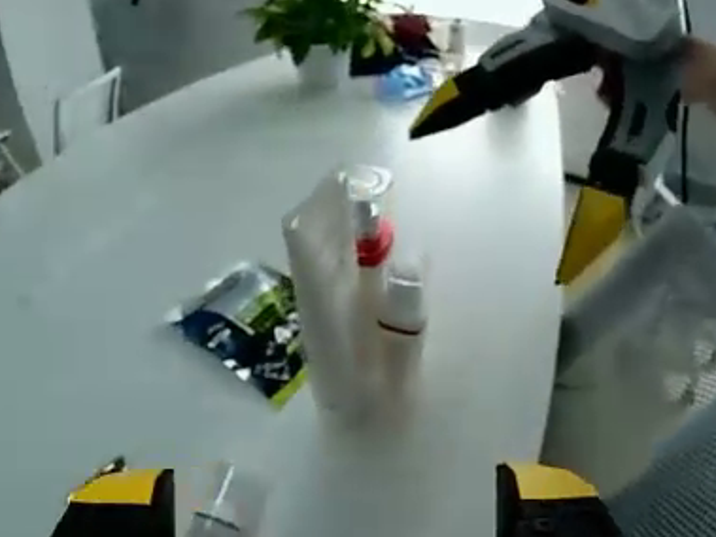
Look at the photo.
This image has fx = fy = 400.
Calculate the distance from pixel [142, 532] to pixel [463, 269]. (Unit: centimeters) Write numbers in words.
Thirty-nine centimetres.
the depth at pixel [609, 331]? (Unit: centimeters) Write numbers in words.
Twenty-nine centimetres.
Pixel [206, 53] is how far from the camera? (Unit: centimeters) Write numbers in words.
Two hundred thirty-five centimetres.
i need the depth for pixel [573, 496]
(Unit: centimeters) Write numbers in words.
Eight centimetres.
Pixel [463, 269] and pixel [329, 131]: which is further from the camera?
Pixel [329, 131].
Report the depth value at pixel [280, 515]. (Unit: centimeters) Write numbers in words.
Twenty-three centimetres.
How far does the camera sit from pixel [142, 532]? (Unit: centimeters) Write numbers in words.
Six centimetres.
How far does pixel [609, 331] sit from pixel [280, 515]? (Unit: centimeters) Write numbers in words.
Thirty centimetres.
